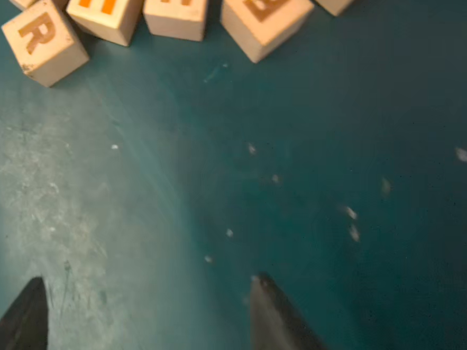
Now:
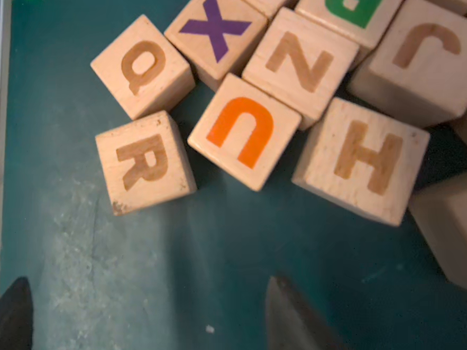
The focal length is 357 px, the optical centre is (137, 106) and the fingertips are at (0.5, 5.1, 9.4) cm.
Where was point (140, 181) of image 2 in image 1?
[39, 45]
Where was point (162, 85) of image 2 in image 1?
out of view
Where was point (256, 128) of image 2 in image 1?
out of view
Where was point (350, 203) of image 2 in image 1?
[173, 17]
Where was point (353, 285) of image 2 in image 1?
[199, 85]
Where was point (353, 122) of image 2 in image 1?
out of view
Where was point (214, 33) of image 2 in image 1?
out of view
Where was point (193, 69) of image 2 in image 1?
out of view
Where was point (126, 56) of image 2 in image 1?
out of view
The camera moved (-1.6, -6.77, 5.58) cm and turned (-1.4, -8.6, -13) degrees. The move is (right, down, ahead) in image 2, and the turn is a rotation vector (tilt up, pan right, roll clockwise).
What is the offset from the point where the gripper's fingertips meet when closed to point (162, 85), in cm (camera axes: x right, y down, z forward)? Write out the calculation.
Same point in image 1: out of view, so can't triangulate
Estimated depth ≈ 14.0 cm
Right of the camera = (x - centre x) × depth / focal length = (162 - 137) × 14.0 / 357 = 1.0 cm
Down from the camera = (y - centre y) × depth / focal length = (85 - 106) × 14.0 / 357 = -0.8 cm
Offset = (right, down, depth) - fingertips = (1.0, -0.8, 14.0) - (0.5, 5.1, 9.4) = (0.5, -5.9, 4.6) cm
If I closed now, would that point be between the fingertips? no
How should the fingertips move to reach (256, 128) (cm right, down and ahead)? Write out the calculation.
Same point in image 1: out of view, so can't triangulate
Estimated depth ≈ 12.9 cm
Right of the camera = (x - centre x) × depth / focal length = (256 - 137) × 12.9 / 357 = 4.3 cm
Down from the camera = (y - centre y) × depth / focal length = (128 - 106) × 12.9 / 357 = 0.8 cm
Offset = (right, down, depth) - fingertips = (4.3, 0.8, 12.9) - (0.5, 5.1, 9.4) = (3.8, -4.3, 3.5) cm
If I closed now, would that point be between the fingertips? no
